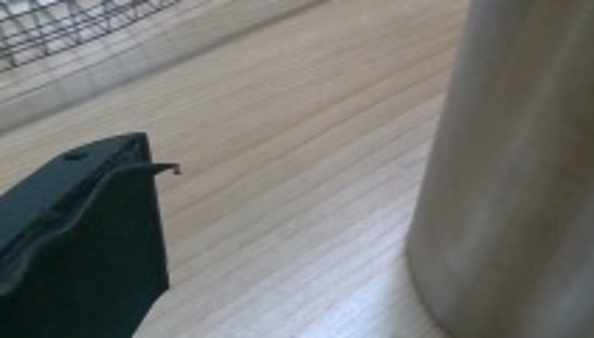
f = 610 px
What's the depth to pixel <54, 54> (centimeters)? I'd say 29.3 centimeters.
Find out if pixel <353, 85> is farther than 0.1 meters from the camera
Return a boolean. true
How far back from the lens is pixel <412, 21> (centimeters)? I'd estimate 31.4 centimeters.
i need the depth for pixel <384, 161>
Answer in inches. Its depth is about 10.0 inches.
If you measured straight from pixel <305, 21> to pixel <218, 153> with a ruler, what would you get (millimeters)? I get 94 millimeters.
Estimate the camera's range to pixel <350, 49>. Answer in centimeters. The camera is 29.9 centimeters from pixel <350, 49>.
